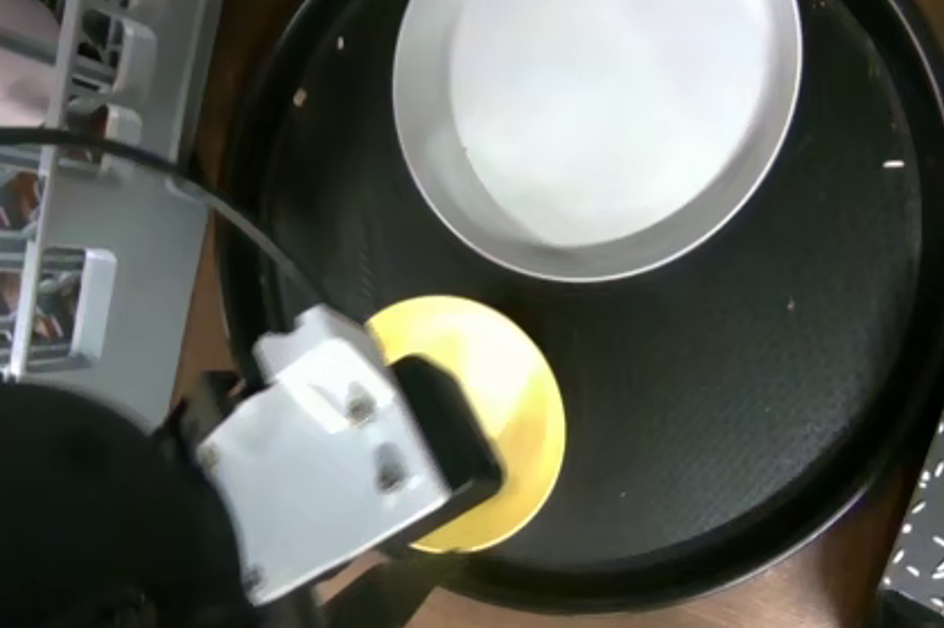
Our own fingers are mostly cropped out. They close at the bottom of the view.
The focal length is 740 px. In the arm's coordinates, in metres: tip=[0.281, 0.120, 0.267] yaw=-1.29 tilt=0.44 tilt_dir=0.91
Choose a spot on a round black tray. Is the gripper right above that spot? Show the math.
Round black tray: at (748, 362)
Spot straight below the gripper: (654, 388)
Offset right in the image ≈ 0.044 m
Offset up in the image ≈ 0.014 m
Image right, in the arm's axes = (cos(yaw), sin(yaw)) = (cos(-1.29), sin(-1.29)) = (0.277, -0.961)
Image up, in the arm's axes = (-sin(yaw), cos(yaw)) = (0.961, 0.277)
Move = offset right × image right + offset up × image up = 0.044 × (0.277, -0.961) + 0.014 × (0.961, 0.277) = (0.026, -0.038) m
Goal = tip + move = (0.281, 0.120) + (0.026, -0.038) = (0.307, 0.082) m
Distance to move = √(0.026² + (-0.038)²) = 0.046 m
Lined up (within 0.02 m)? 0.046 ≥ 0.02, so no
